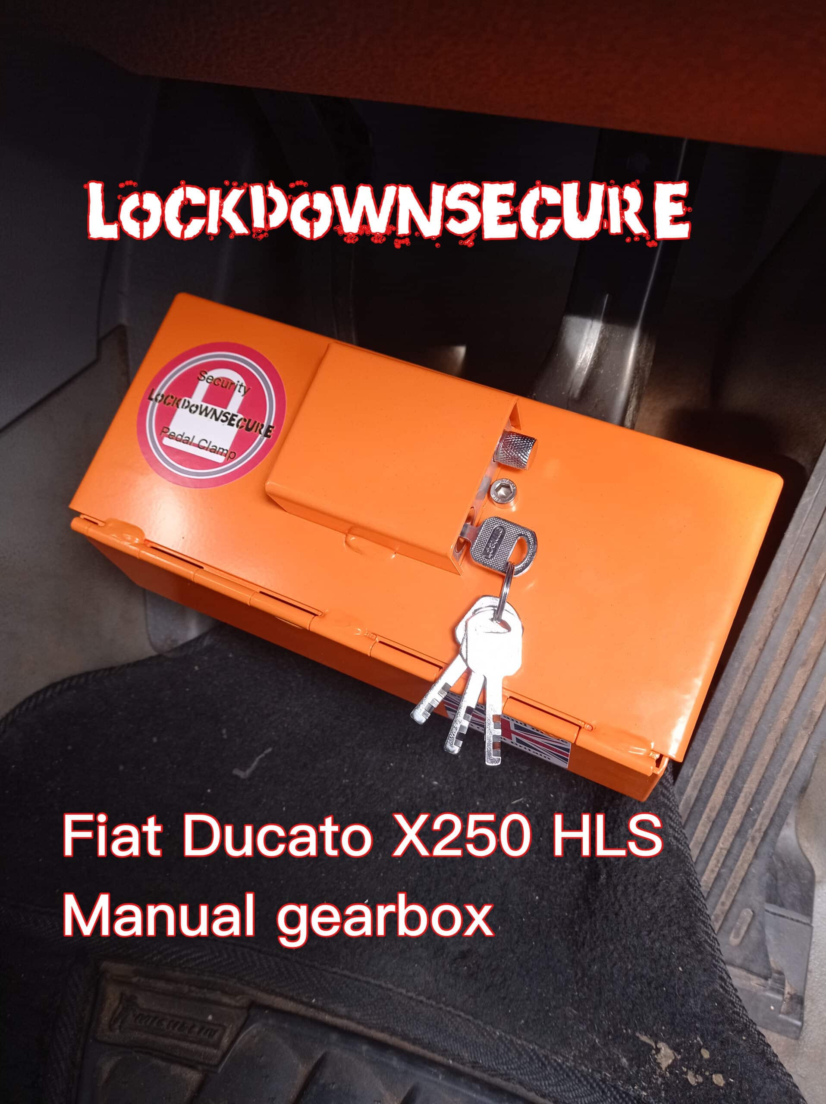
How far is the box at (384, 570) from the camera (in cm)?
46.5
